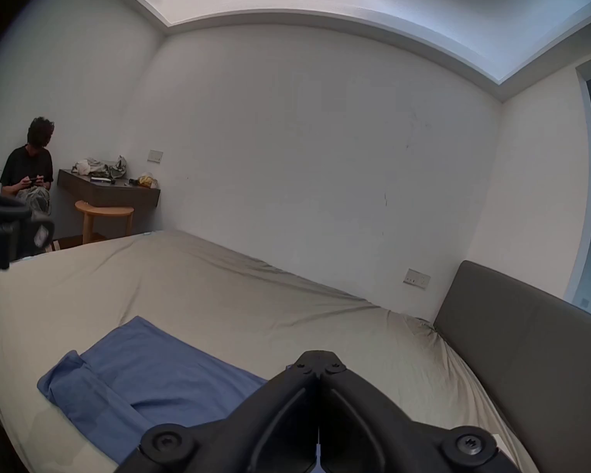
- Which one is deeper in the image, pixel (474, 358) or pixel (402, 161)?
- Pixel (402, 161)
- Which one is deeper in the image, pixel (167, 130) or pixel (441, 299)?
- Pixel (167, 130)
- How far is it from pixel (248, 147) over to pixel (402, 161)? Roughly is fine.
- Roughly 1.0 metres
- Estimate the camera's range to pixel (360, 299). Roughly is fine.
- Roughly 1.3 metres
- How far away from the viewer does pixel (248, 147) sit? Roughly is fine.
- Roughly 1.4 metres
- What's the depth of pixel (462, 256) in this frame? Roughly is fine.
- Roughly 1.2 metres
